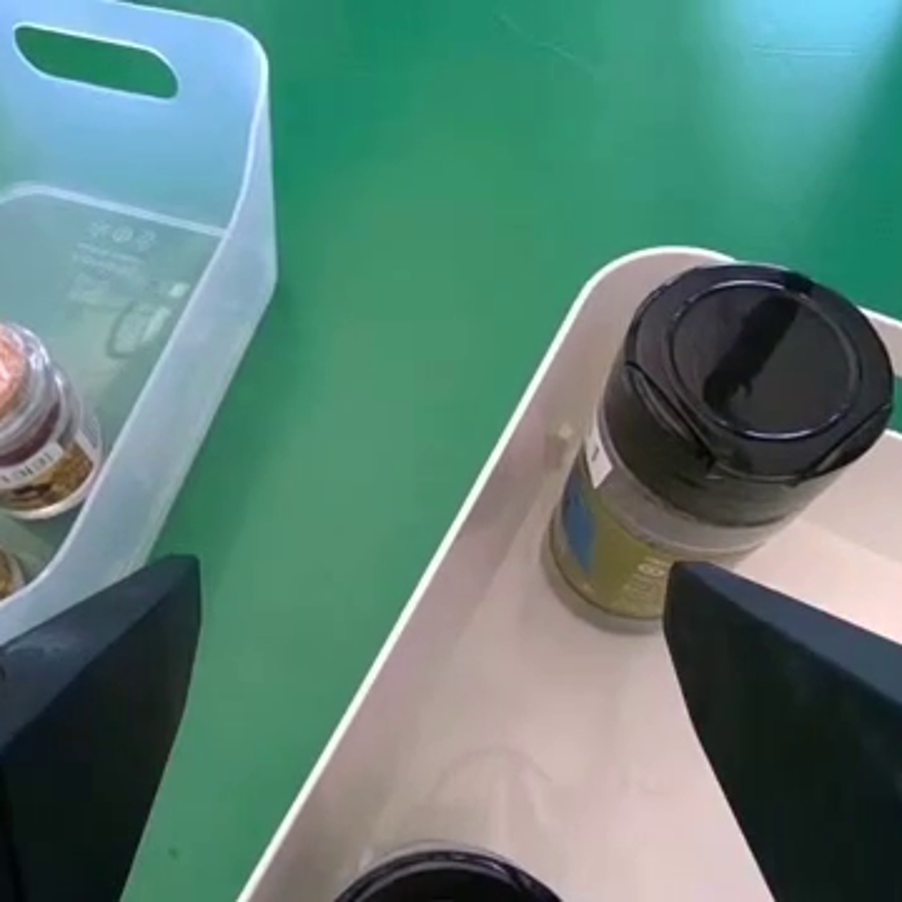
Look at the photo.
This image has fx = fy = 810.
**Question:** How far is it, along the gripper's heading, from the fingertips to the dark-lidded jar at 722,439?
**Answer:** About 30 mm.

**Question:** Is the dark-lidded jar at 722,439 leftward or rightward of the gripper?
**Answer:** Right.

